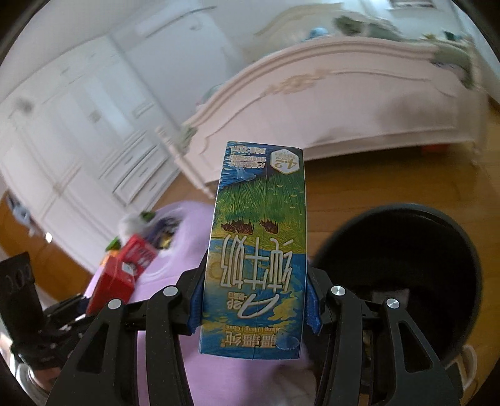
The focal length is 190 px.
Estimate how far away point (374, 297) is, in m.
0.390
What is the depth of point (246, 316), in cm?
8.5
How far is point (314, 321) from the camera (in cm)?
7.3
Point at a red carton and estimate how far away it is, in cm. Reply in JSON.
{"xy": [137, 253], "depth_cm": 29.2}
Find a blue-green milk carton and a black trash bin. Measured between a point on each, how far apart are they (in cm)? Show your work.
Blue-green milk carton: at (254, 295), depth ≈ 8.9 cm
Black trash bin: at (408, 253), depth ≈ 27.9 cm
Difference in the image plane ≈ 31.1 cm
Depth difference = 27.9 − 8.9 = 19.0 cm
Distance = √(difference in the image plane² + depth difference²) = √(31.1² + 19.0²) = 36.4 cm
